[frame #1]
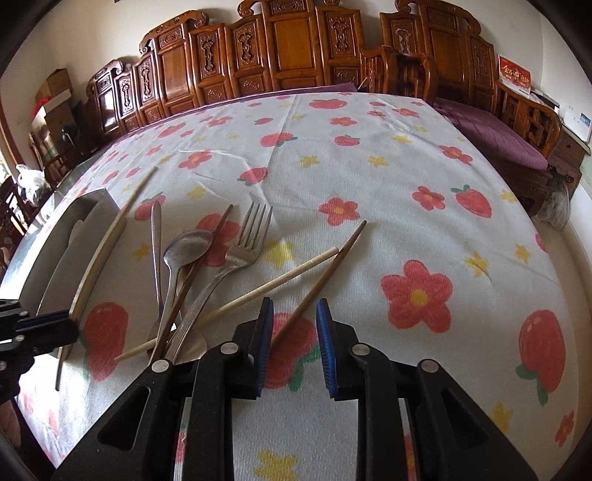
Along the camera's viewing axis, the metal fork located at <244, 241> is 186 mm out.
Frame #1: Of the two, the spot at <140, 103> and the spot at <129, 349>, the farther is the spot at <140, 103>.
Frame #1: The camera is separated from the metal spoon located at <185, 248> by 174 mm.
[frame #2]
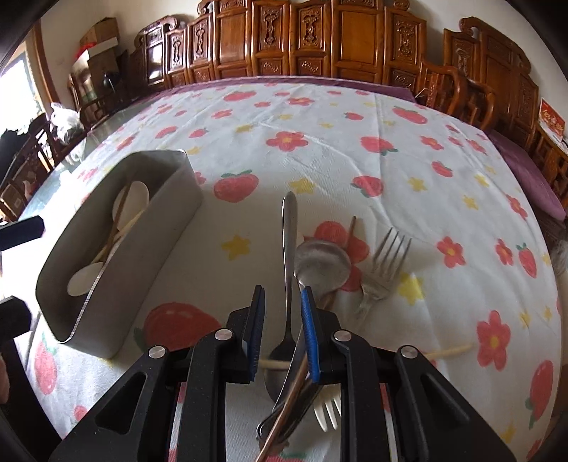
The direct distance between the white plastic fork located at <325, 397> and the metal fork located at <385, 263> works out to 111 mm.
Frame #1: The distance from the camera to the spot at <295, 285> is 155 mm.
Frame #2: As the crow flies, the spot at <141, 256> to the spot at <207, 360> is 127 mm.
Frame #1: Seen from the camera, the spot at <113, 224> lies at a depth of 208 mm.
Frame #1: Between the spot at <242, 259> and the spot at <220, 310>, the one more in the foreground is the spot at <220, 310>.
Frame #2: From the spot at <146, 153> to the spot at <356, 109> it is 359 mm.
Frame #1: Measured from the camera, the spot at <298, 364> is 122 mm away.
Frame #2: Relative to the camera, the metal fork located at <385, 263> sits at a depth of 162 mm.
